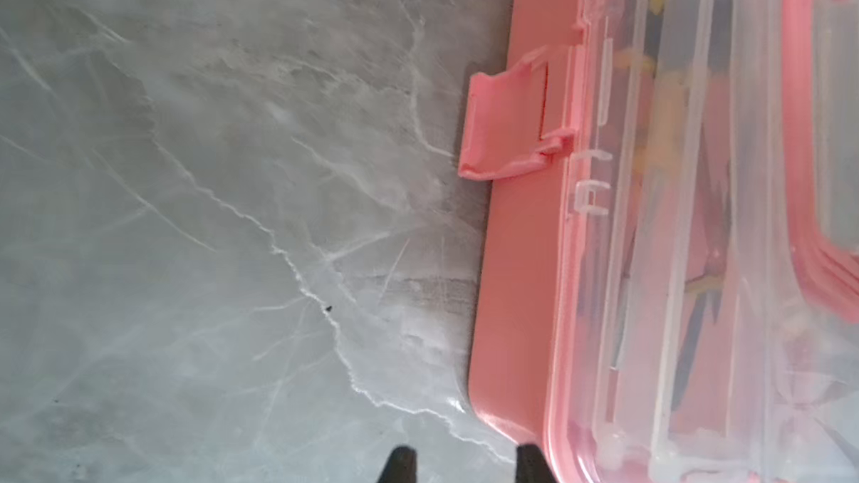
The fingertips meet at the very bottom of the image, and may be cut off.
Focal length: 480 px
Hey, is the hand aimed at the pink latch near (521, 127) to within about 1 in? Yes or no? no
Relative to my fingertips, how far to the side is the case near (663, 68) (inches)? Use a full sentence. The lateral offset of the case near (663, 68) from the gripper fingertips is 2.7 in right.
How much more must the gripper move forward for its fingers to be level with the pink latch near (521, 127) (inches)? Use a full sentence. Looking down the gripper's axis, the fingertips are behind the pink latch near (521, 127) by 5.1 in.
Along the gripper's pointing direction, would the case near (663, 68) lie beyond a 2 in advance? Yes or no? yes
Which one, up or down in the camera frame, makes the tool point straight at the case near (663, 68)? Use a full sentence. For pointing at the case near (663, 68), the required shift in the wrist image is up.
